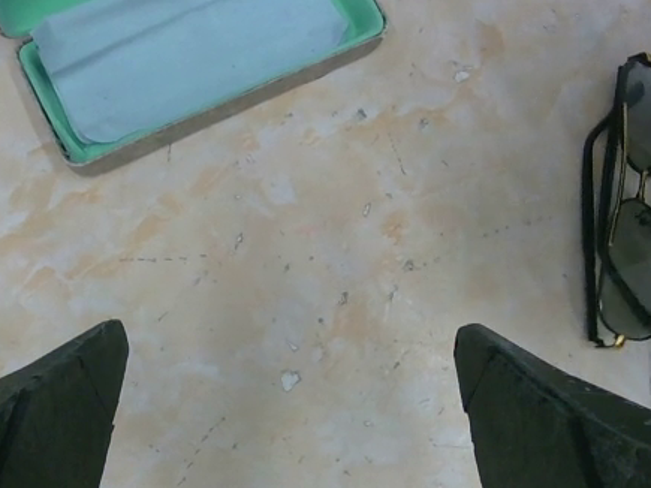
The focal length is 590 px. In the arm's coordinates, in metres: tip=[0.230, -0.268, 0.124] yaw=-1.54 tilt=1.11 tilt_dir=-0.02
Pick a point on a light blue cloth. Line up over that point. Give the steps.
Light blue cloth: at (187, 38)
Going straight down, the gripper lands at: (270, 368)
Gap right in the image ≈ -0.039 m
Gap up in the image ≈ 0.149 m
Image right, in the arm's axes = (cos(yaw), sin(yaw)) = (cos(-1.54), sin(-1.54)) = (0.031, -1.000)
Image up, in the arm's axes = (-sin(yaw), cos(yaw)) = (1.000, 0.031)
Move = gap right · image right + gap up · image up = -0.039 · (0.031, -1.000) + 0.149 · (1.000, 0.031) = (0.148, 0.044) m
Goal = tip + move = (0.230, -0.268) + (0.148, 0.044) = (0.378, -0.224) m
Distance to move = √(0.148² + 0.044²) = 0.154 m
Lined up to begin with (within 0.02 m)? 0.154 ≥ 0.02, so no
